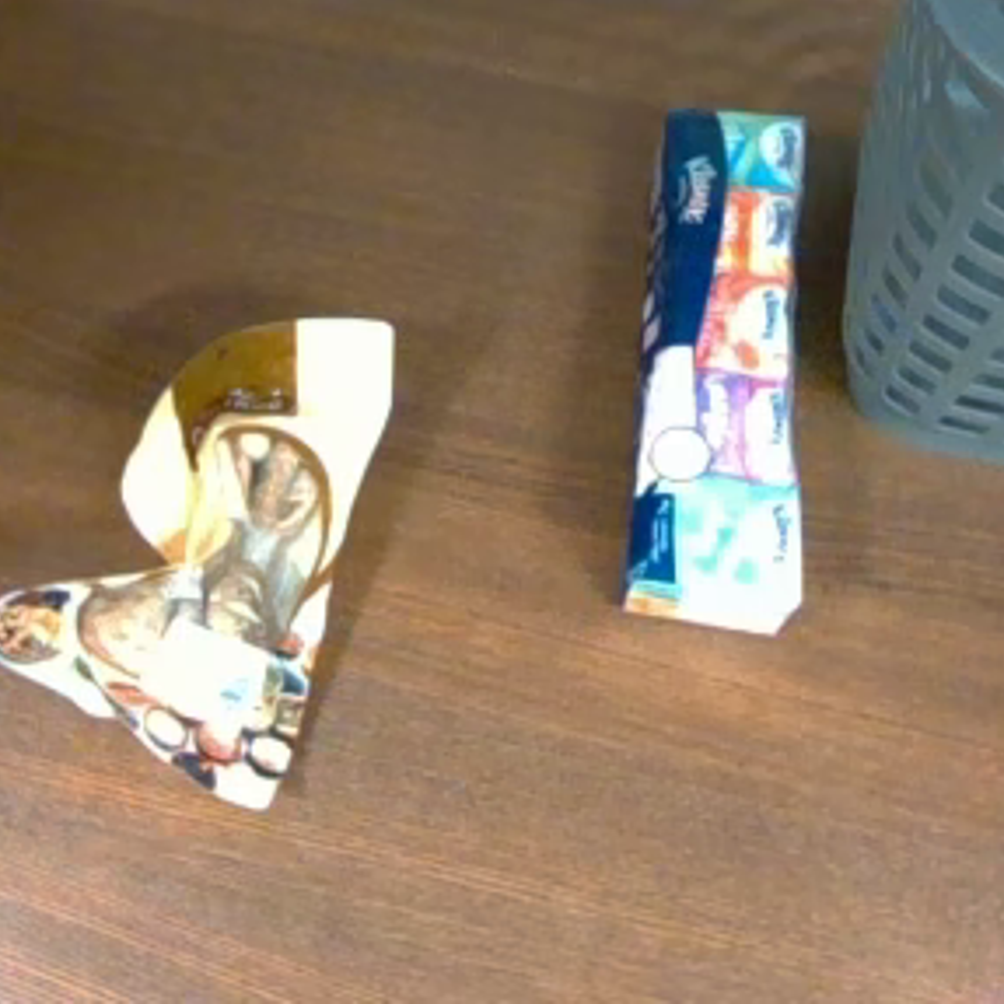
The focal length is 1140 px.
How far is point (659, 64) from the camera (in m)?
0.693
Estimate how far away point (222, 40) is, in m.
0.708
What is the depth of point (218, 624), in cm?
48.3
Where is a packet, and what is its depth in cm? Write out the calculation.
Location: (173, 648)
Endpoints: (113, 720), (355, 322)
Size in pixels = √((355 - 113)² + (720 - 322)²) = 466 px
Physical size ≈ 20.0 cm
Distance from the camera = focal length × physical size / size in pixels = 1140 × 20.0 / 466 = 48.9 cm
